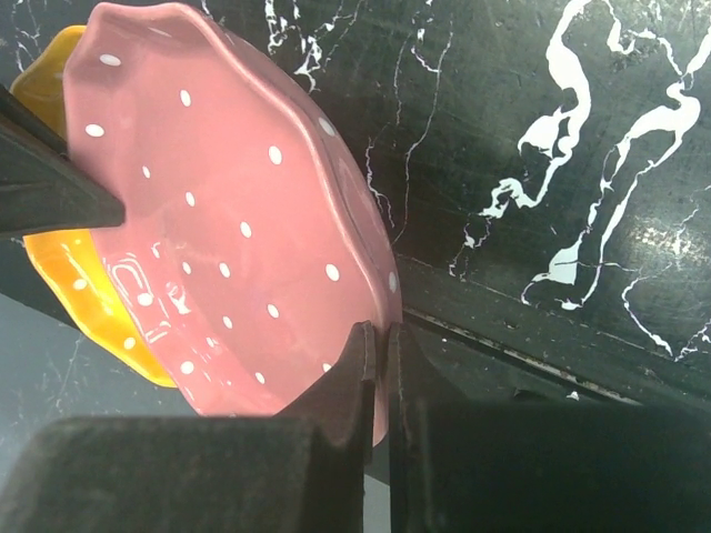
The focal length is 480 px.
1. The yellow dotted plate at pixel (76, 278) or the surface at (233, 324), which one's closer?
The surface at (233, 324)
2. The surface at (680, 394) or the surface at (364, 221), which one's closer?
The surface at (364, 221)
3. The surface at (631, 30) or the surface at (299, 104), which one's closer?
The surface at (299, 104)
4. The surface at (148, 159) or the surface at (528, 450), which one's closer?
The surface at (528, 450)
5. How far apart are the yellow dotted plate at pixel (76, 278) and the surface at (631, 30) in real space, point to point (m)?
Around 0.30 m
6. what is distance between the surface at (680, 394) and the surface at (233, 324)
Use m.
Around 0.22 m
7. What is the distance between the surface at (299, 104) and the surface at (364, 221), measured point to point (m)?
Around 0.04 m
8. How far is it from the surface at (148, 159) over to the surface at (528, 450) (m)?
Around 0.22 m
